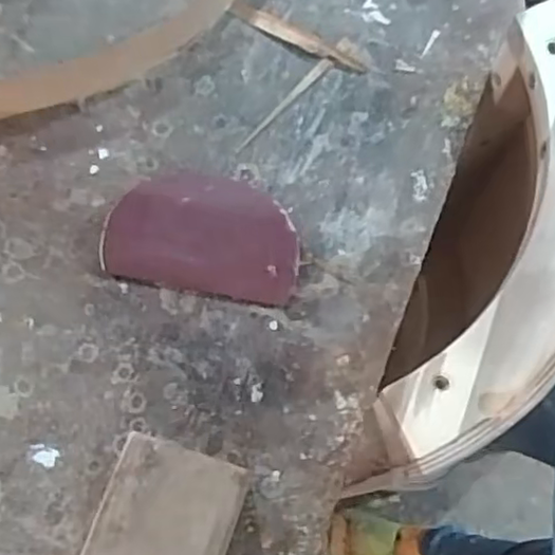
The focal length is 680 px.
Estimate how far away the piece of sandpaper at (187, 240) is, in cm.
42.3
